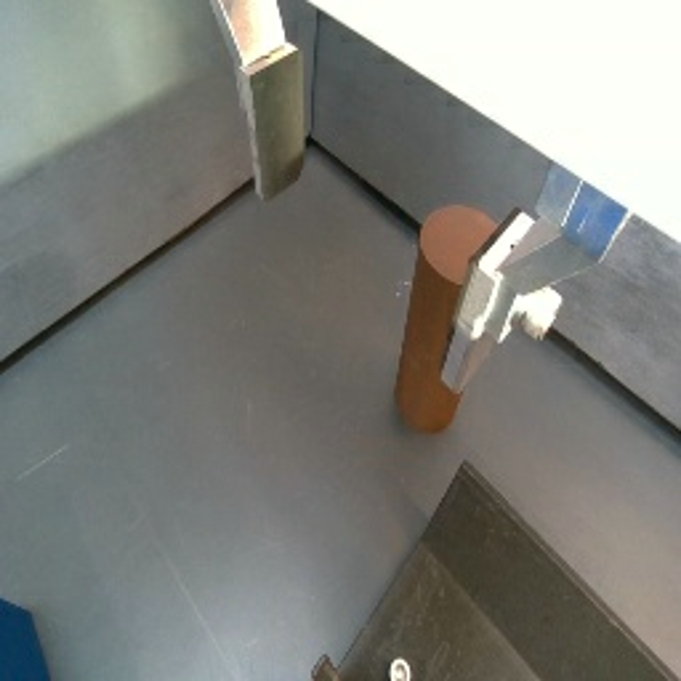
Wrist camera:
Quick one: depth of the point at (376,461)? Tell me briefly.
The depth of the point at (376,461) is 9.8 inches.
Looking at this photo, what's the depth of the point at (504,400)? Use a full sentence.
In camera coordinates, the point at (504,400) has a depth of 10.6 inches.
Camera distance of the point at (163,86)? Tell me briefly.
The point at (163,86) sits 12.3 inches from the camera.
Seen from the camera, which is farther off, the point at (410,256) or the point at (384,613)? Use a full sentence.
Measured from the camera, the farther of the point at (410,256) and the point at (384,613) is the point at (410,256).
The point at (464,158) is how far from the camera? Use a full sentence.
Along the camera's viewing axis, the point at (464,158) is 12.1 inches out.
